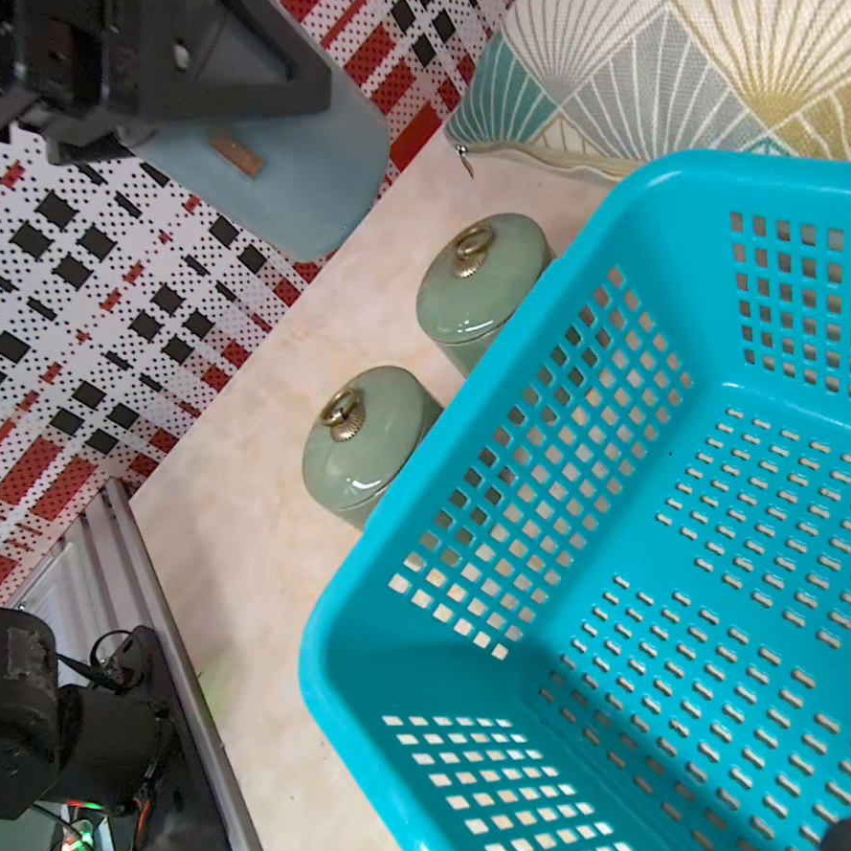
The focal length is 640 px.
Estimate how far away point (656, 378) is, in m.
0.345
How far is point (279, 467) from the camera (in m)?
0.512
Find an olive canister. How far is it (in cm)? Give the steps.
Location: (484, 269)
Opposite edges: (434, 341), (524, 216)
Apparent size = √((524 − 434)² + (341 − 216)²) = 154 px
True size ≈ 7.8 cm
Depth = focal length × true size / apparent size = 640 × 7.8 / 154 = 32.4 cm
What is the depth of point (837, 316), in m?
0.263
